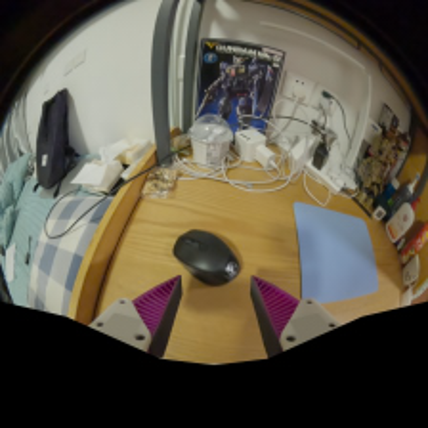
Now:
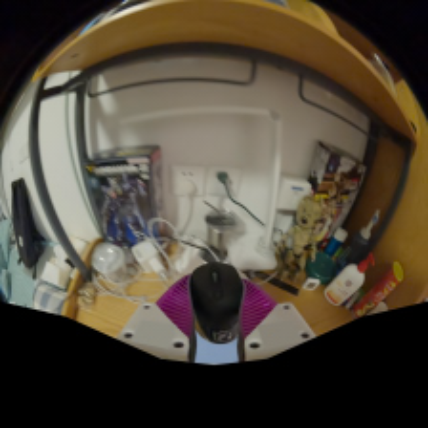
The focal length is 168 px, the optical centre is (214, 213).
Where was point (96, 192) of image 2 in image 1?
[209, 67]
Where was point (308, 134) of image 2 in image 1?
[379, 95]
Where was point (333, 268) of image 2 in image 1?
[389, 209]
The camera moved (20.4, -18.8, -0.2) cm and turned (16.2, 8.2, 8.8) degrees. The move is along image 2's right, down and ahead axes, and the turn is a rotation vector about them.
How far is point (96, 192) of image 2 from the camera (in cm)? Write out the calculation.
Match in image 1: (209, 67)
Lens distortion: too large to triangulate
Depth ≈ 35.2 cm
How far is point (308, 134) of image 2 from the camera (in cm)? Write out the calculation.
Match in image 1: (379, 95)
Lens distortion: too large to triangulate
Depth ≈ 36.2 cm
